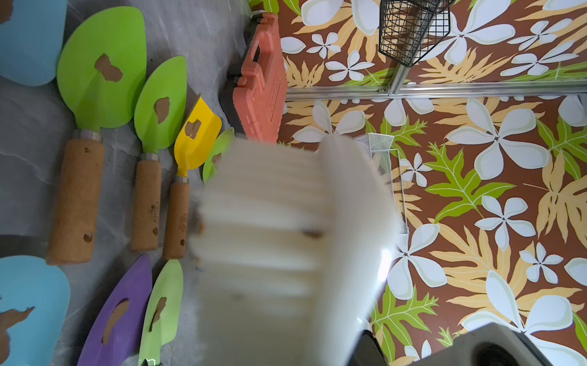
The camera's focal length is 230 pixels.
Find the distance between the point at (12, 53) and the point at (173, 360). Measure in millimeters. Leave out the unit.
338
Which one is farther, camera-wise: the point at (506, 33) or the point at (173, 360)?
point at (506, 33)
Is the point at (487, 51) more in the foreground than the point at (31, 181)? Return a boolean.
False
Tell me if the point at (12, 53) is nearer to the camera than 90 millimetres. Return a boolean.
False
Is the point at (425, 328) located more distant from the camera compared to the point at (13, 189)? Return a boolean.
True
what is distance between the point at (13, 189) and the point at (425, 328)
Measure in millimeters. Leave out the unit.
845
